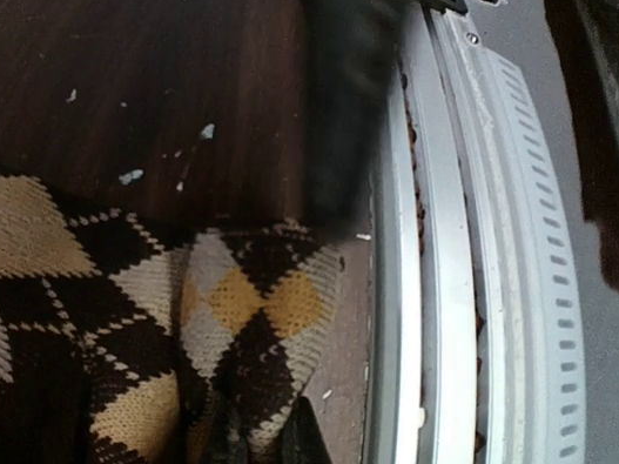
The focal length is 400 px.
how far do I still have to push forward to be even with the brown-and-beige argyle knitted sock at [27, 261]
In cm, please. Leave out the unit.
1.6
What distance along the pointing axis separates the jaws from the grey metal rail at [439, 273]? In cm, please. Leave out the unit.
6.1
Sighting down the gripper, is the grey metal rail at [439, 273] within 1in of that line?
No.
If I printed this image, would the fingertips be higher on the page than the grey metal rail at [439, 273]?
No.
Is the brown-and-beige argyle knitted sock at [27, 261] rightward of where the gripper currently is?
No.
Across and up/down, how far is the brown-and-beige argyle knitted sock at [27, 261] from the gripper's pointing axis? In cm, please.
left 6.5; up 3.5
